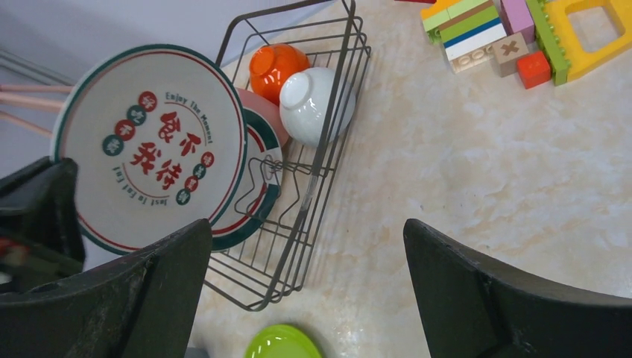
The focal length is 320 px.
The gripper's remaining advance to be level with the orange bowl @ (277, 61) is 15.2 in.
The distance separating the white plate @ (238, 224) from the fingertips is 12.8 in.
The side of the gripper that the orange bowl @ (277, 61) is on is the left.
